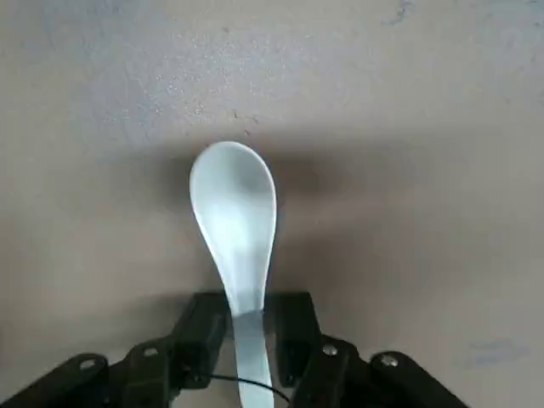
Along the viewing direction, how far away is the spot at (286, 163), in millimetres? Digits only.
147

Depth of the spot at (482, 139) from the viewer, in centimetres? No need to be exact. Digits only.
15

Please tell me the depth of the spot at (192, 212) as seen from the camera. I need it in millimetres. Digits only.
151

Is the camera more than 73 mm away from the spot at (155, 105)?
yes

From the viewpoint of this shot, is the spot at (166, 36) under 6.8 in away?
yes

